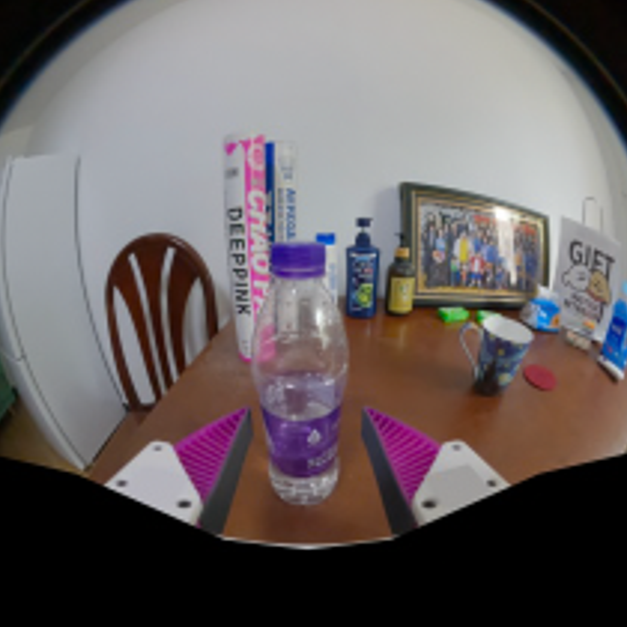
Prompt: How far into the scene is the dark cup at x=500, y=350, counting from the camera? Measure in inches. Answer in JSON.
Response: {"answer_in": 11.5}

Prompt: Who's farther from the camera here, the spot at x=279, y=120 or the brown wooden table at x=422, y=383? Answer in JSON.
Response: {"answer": "spot at x=279, y=120"}

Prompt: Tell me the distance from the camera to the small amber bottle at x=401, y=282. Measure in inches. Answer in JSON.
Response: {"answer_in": 23.6}

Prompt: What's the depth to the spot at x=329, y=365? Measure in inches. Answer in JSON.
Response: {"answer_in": 5.6}

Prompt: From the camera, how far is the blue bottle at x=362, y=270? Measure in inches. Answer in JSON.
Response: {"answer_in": 22.9}

